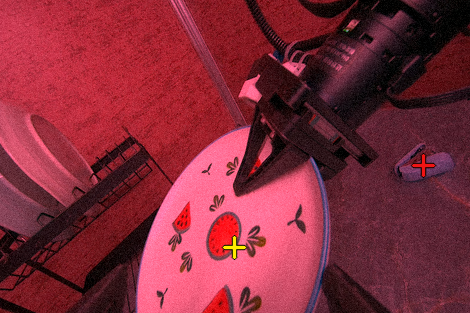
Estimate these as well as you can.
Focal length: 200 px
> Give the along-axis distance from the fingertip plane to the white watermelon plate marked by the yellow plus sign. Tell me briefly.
That'd be 5.4 centimeters.
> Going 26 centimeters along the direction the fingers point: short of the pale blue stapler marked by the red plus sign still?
Nope
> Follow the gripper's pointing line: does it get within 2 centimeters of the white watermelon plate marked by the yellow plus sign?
Nope
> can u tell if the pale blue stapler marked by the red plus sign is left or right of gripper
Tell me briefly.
Right.
